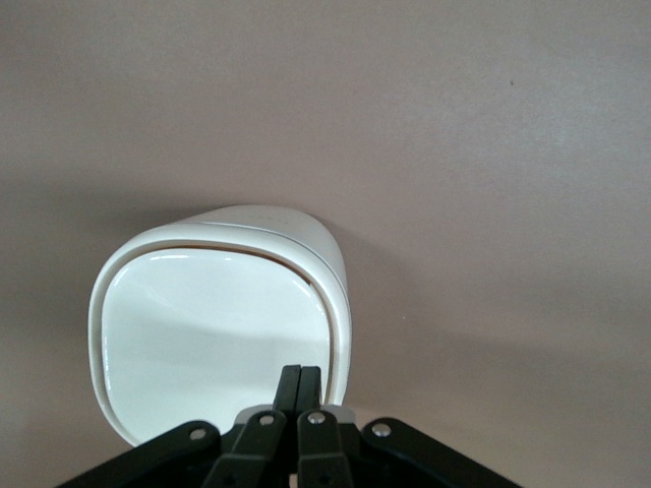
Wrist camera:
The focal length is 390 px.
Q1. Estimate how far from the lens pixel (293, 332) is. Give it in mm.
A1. 178 mm

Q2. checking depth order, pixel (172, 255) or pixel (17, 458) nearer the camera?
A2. pixel (172, 255)

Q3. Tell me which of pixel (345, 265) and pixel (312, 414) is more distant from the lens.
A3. pixel (345, 265)

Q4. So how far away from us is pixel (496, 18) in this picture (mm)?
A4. 269 mm

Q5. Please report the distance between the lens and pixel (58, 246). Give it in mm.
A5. 318 mm

